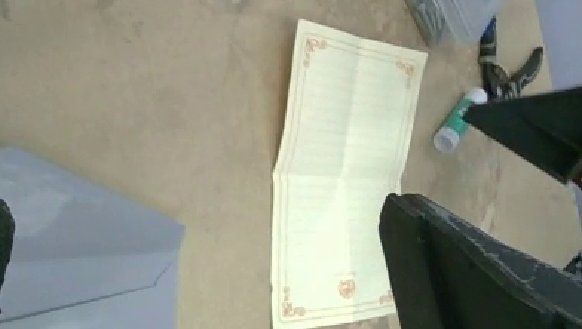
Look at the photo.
Estimate the distance from the camera to the spot at (x=370, y=277). That's 50.3 cm.
Tell me the distance between the camera and the spot at (x=363, y=254). About 49.9 cm from the camera.
Looking at this photo, what's the depth of the spot at (x=330, y=144)? That's 47.7 cm.
depth of the spot at (x=77, y=303) It's 32.8 cm away.
